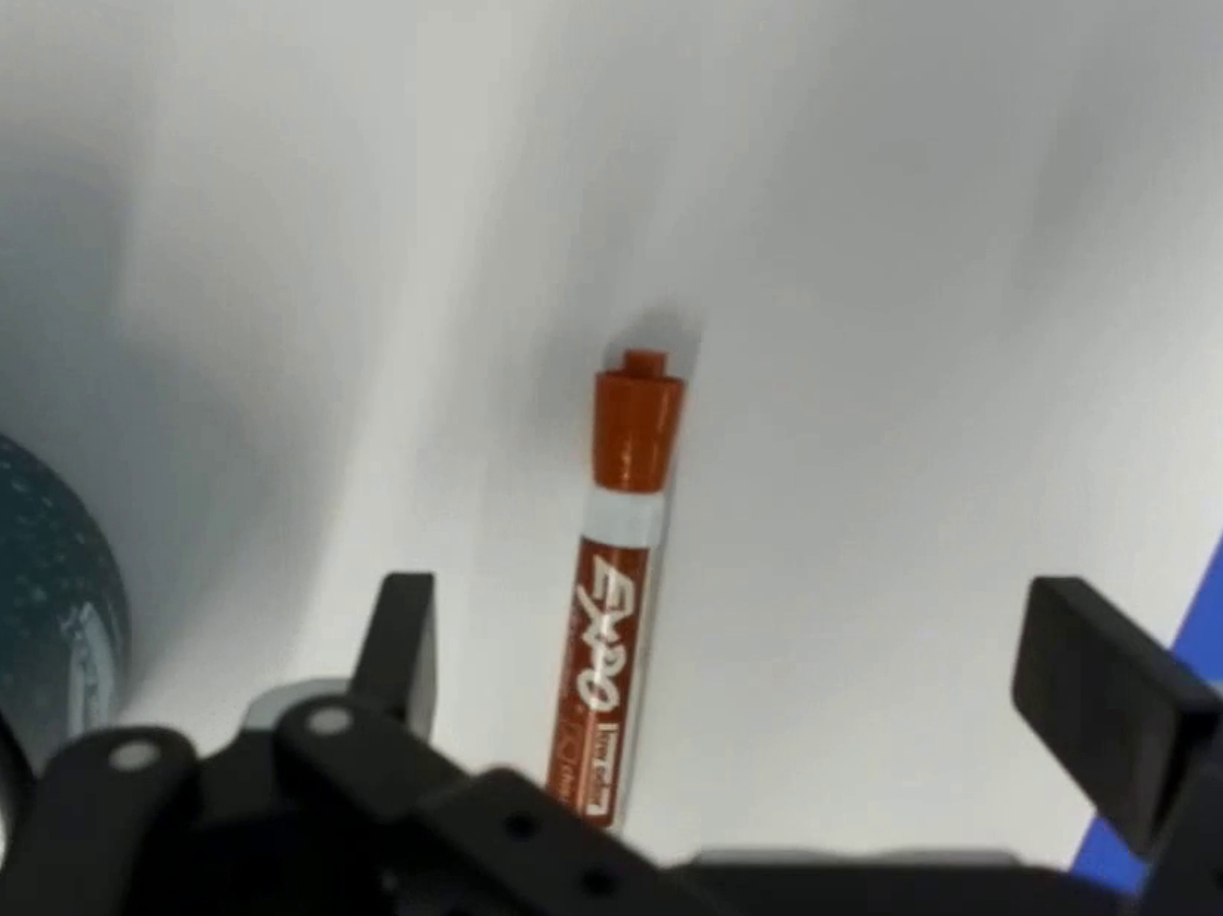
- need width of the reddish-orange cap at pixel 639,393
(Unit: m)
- About 0.018 m.
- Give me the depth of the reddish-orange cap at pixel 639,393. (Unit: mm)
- About 228 mm.
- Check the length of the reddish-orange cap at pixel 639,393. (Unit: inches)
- About 1.2 in.
